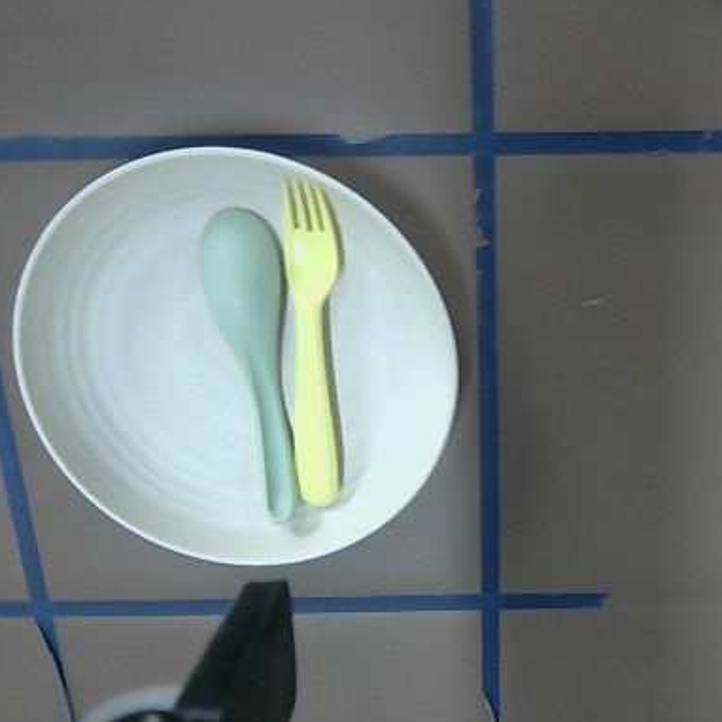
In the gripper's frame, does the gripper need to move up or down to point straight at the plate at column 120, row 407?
Go down.

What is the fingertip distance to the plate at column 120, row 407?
Around 0.331 m, I'd say.

